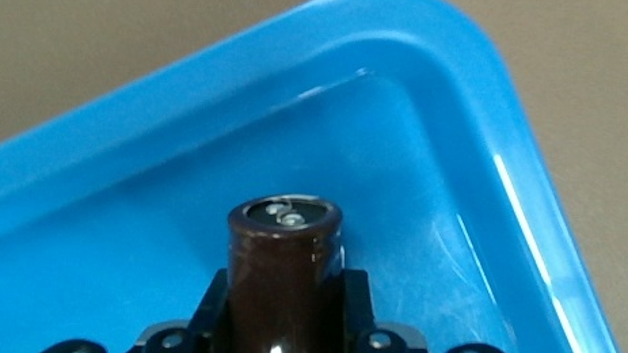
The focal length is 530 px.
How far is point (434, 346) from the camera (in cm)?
17.5
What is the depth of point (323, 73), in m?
0.15
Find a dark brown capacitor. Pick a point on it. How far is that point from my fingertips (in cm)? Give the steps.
Where the fingertips would meet: pixel (290, 318), depth ≈ 16.4 cm
Dark brown capacitor: pixel (284, 250), depth ≈ 12.4 cm
Forward = object depth - fingertip depth = 12.4 - 16.4 = -4.0 cm
Right of the fingertips ≈ 0.1 cm
Down from the fingertips ≈ -3.2 cm
Straight-line distance = √(forward² + right² + down²) = √((-4.0)² + 0.1² + (-3.2)²) = 5.1 cm
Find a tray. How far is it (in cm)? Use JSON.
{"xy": [368, 99], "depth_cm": 16.5}
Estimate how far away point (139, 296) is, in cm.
17.8
